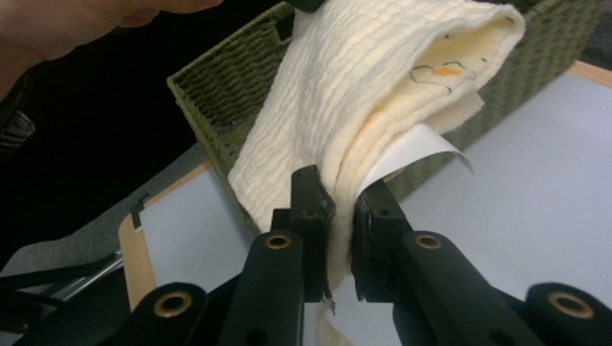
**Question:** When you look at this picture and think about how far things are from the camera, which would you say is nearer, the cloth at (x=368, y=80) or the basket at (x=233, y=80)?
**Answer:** The cloth is nearer the lens.

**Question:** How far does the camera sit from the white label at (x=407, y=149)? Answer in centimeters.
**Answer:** The depth is 9.1 cm.

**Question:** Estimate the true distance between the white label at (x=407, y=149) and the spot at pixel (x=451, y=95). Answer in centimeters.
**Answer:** It comes to 2.2 cm.

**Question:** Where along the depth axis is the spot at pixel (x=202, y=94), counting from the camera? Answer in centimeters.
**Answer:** About 40.8 cm from the camera.

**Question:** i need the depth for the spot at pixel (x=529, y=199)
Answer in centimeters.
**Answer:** The camera is 27.7 cm from the spot at pixel (x=529, y=199).

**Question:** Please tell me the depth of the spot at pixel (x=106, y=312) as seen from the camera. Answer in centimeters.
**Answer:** Somewhere near 39.4 cm.

